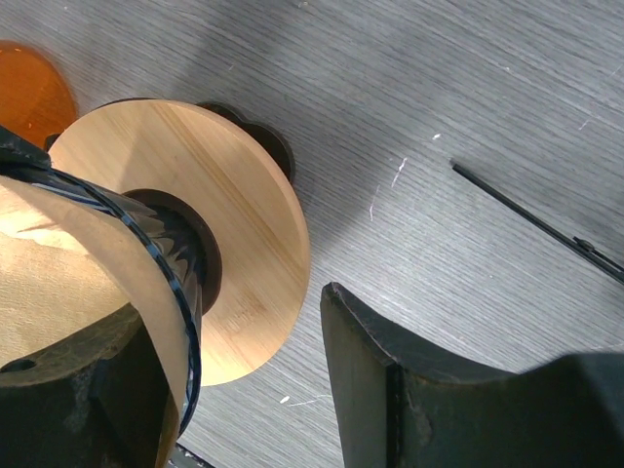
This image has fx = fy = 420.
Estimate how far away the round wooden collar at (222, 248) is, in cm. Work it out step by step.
Real size ~ 10.8 cm
Edge pixels: (122, 102), (285, 340)
Size in pixels = sqrt((285 - 122)**2 + (340 - 102)**2) = 288 px
Depth = focal length * real size / size in pixels = 420 * 10.8 / 288 = 15.8 cm
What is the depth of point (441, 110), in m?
0.207
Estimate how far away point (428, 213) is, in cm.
22.5
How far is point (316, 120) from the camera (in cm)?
22.6
